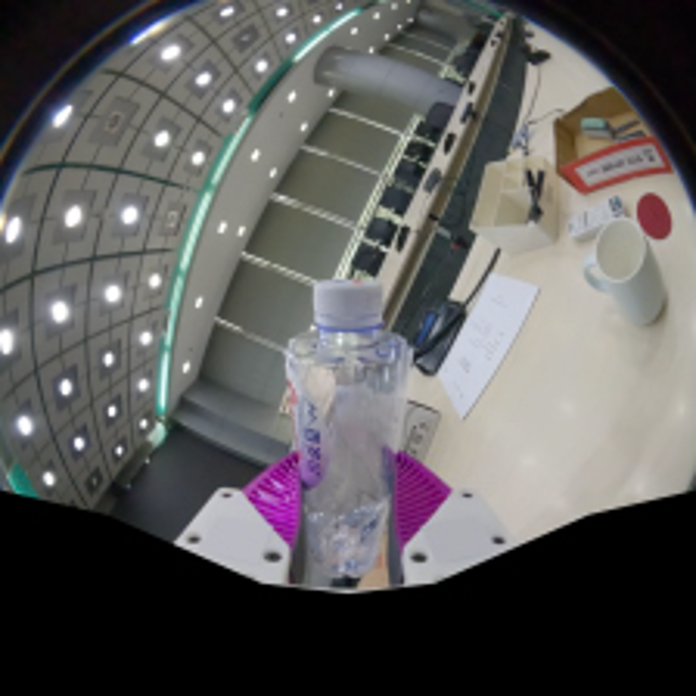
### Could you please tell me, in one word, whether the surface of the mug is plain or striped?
Plain

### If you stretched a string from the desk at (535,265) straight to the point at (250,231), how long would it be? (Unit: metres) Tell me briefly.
Roughly 5.34 m.

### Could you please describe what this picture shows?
A gripper with purple fingers holds a clear plastic bottle in an office-like room, with a mug, paper and boxes on a pale table to the right.

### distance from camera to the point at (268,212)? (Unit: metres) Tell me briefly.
4.87 m.

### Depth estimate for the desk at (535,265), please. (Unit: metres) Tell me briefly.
It's 0.42 m away.

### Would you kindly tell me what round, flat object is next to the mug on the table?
A red disc is next to the mug.

